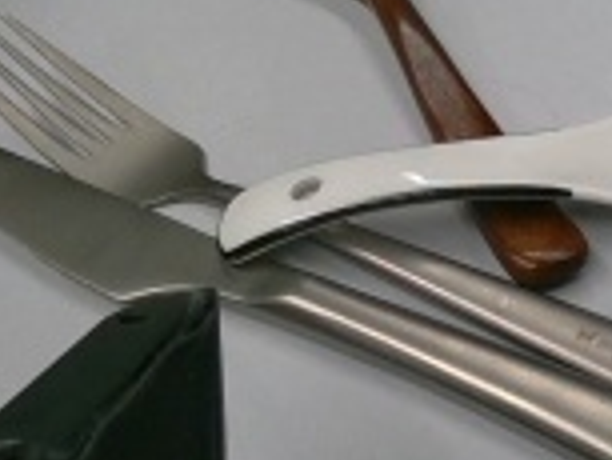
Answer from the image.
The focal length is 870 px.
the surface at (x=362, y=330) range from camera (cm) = 15
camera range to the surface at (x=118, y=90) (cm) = 23
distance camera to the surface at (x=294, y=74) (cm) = 22
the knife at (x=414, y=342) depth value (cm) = 15
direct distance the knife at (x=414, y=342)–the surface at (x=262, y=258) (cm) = 4
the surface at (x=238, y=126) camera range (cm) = 21
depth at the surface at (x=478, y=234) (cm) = 17
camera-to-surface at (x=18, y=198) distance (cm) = 20
